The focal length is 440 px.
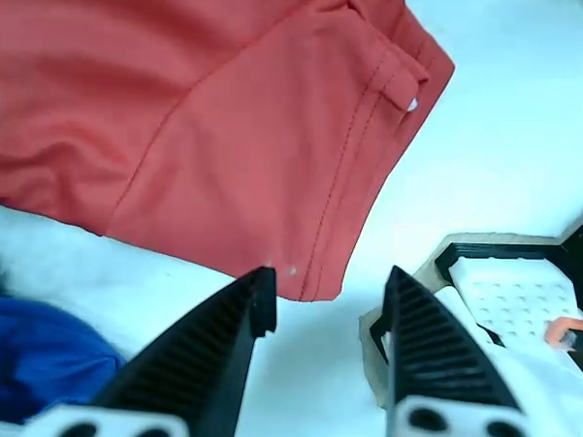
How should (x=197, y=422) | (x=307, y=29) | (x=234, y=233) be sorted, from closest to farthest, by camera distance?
(x=197, y=422)
(x=307, y=29)
(x=234, y=233)

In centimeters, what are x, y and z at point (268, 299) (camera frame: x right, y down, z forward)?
(-0.7, 2.4, 12.7)

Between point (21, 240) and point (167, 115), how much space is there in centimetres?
9.2

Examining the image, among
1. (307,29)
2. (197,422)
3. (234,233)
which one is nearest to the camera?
(197,422)

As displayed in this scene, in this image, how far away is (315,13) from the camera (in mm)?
165

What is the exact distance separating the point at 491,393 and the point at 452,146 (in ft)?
0.44

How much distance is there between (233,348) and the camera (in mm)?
100

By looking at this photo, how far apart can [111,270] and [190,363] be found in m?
0.14

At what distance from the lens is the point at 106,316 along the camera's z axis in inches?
8.93

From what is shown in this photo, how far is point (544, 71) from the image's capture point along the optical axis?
0.18 m

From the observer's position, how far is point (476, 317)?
0.725 feet

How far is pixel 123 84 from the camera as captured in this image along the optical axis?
170 millimetres

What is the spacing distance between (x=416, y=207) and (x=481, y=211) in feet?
0.11

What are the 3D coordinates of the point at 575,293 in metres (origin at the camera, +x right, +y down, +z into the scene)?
(0.147, 0.039, 0.226)

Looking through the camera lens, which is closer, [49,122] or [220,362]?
[220,362]

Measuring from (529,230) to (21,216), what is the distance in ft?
0.78

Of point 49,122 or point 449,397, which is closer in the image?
point 449,397

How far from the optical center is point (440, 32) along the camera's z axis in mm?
171

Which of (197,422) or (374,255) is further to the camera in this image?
(374,255)

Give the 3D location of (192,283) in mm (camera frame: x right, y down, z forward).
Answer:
(-50, 33, 220)

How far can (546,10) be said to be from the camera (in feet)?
0.55

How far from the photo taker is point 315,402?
0.27 meters
